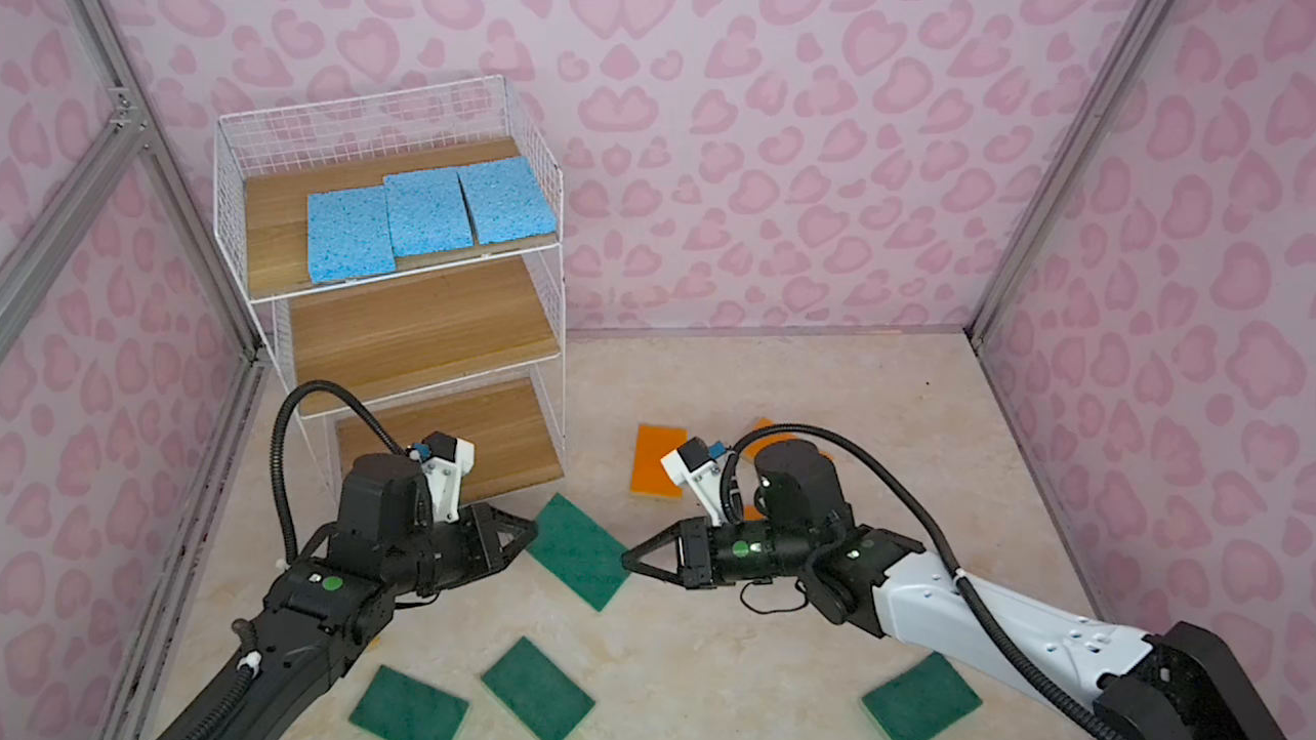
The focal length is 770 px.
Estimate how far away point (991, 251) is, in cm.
115.3
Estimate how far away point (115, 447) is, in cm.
94.4
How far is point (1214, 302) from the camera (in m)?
0.834
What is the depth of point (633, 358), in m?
1.208
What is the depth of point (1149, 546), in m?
0.924
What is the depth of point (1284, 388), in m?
0.753
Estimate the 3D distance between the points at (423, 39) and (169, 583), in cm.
76.7
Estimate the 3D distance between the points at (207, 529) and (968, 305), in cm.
119.3
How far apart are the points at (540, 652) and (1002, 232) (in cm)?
89.5
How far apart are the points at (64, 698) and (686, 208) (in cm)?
97.0
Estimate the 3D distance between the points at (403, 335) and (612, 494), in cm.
35.7
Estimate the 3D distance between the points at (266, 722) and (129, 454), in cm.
60.9
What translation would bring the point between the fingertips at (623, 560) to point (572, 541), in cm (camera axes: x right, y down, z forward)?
-5.3, -1.8, 0.7
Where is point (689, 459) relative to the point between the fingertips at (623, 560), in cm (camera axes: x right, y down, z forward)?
6.4, -10.5, -2.0
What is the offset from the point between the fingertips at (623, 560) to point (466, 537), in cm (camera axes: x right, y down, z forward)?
-15.0, -3.7, -7.5
